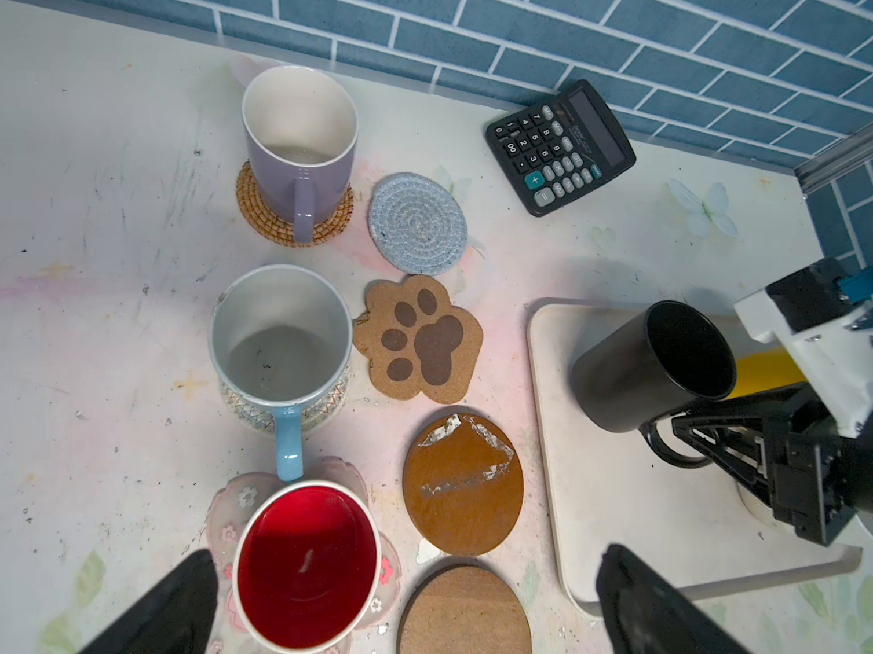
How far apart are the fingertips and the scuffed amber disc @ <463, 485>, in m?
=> 0.256 m
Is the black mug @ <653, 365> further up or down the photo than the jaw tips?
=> up
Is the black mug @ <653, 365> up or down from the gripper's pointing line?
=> down
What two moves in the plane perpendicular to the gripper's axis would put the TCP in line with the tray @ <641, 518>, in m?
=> right by 0.235 m, then down by 0.234 m
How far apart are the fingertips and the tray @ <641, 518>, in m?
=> 0.389 m
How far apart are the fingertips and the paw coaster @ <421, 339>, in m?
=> 0.278 m
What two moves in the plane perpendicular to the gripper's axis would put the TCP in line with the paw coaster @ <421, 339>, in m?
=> right by 0.017 m, then down by 0.080 m
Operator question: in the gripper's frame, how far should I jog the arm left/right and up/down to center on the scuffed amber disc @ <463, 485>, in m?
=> right by 0.051 m, then down by 0.170 m
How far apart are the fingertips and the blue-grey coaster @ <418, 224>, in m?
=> 0.345 m
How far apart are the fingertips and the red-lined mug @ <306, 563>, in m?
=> 0.235 m
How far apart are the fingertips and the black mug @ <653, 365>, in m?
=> 0.285 m
